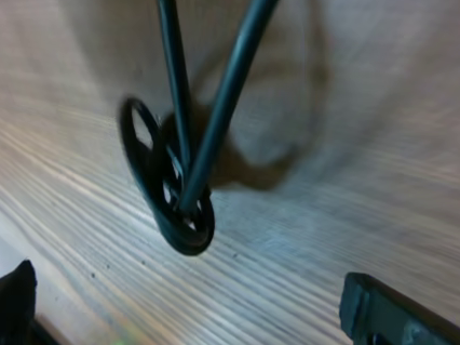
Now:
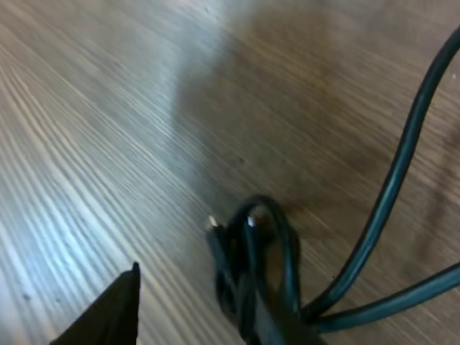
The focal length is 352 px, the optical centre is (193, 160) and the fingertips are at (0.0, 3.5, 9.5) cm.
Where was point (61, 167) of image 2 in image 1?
[52, 166]
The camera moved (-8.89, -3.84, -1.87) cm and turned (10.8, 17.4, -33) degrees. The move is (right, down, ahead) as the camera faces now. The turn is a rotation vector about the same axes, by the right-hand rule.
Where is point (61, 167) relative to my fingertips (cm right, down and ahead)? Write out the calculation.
Same point in image 1: (52, 166)
Lens distortion: small
Without the rotation = (52, 166) rotated by (-10.8, -17.4, 33) degrees = (-83, 110)
Parallax in x = -83 - 61 = -144 px
Pixels from centre = -83 - 193 = -276 px
Depth = (focal length * move right - pixels from centre * move ahead) / parallax = (352 * (-8.89) - (-276) * (-1.87)) / (-144) = (-3129.28 - 516.12) / (-144) = -3645.4 / (-144) = 25.3 cm
Right of the camera = (x - centre x) * depth / focal length = (61 - 193) * 25.3 / 352 = -9.5 cm
Down from the camera = (y - centre y) * depth / focal length = (167 - 160) * 25.3 / 352 = 0.5 cm
From the fingertips = (right, down, depth) - fingertips = (-9.5, 0.5, 25.3) - (0.0, 3.5, 9.5) = (-9.5, -3.0, 15.8) cm
Is that point where the fingertips would close? no
